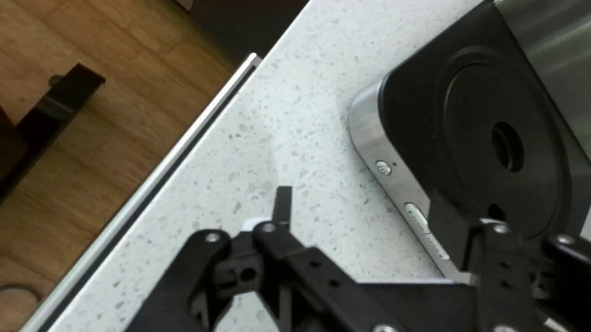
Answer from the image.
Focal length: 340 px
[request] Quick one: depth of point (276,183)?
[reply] About 17.6 cm
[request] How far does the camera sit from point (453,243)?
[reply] About 14.0 cm
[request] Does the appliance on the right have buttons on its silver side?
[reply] Yes, there are buttons on its silver side.
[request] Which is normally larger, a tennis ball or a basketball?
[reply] A basketball is normally larger than a tennis ball.
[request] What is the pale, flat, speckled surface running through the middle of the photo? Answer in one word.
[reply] Countertop
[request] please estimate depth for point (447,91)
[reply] About 20.8 cm
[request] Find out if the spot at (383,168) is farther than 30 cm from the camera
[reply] No
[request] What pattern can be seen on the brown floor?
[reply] Wood-grain planks
